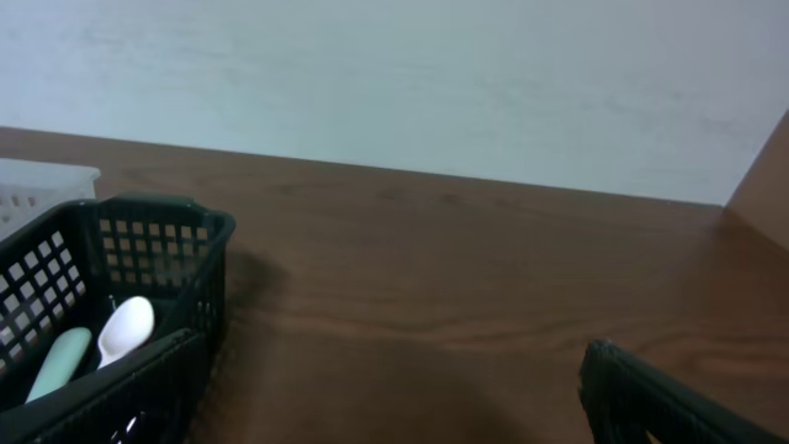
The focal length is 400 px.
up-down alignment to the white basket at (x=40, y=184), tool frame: down by 3.4 cm
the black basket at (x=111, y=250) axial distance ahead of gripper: 19.6 cm
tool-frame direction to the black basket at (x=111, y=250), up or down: down
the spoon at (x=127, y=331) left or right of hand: left
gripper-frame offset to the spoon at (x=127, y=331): left by 19.1 cm, down by 12.1 cm, forward by 15.4 cm
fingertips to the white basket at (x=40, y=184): 36.1 cm
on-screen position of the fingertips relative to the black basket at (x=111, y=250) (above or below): below
